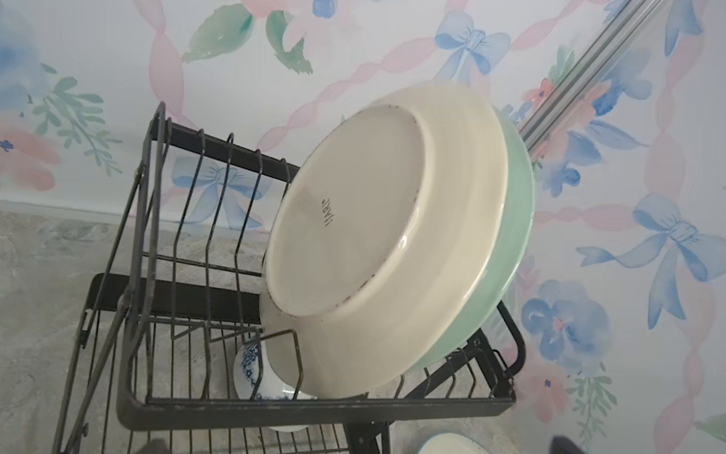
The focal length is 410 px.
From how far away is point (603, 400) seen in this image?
25.80 inches

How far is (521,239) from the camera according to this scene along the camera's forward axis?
0.717 feet

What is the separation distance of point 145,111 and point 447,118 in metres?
0.41

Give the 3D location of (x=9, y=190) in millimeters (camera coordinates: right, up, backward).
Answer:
(-410, 40, -468)

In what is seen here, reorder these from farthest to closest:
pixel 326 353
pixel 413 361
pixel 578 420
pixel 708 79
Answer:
1. pixel 578 420
2. pixel 708 79
3. pixel 326 353
4. pixel 413 361

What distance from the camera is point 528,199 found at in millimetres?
225

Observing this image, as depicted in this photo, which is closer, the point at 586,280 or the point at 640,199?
the point at 640,199

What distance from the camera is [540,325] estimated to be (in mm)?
748

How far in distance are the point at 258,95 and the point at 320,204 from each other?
321 mm

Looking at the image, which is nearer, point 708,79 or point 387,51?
point 387,51

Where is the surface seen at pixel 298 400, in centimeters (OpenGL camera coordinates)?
(-3.2, -8.1, -20.2)

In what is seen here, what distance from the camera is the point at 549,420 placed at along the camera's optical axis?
0.72 meters

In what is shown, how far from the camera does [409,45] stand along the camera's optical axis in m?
0.57

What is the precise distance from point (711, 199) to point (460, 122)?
0.58 metres

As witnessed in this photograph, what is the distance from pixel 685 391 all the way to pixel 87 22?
85.1 centimetres

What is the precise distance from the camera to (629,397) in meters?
0.63

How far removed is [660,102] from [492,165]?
0.63 meters

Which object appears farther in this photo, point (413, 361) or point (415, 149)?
point (415, 149)

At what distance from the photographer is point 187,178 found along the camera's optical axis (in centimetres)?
55.9

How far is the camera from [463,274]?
0.18 meters

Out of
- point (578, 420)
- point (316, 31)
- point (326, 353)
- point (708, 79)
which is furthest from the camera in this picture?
point (578, 420)

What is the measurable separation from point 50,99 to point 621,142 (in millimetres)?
801

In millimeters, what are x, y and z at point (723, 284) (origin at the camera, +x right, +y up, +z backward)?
(494, -73, -560)
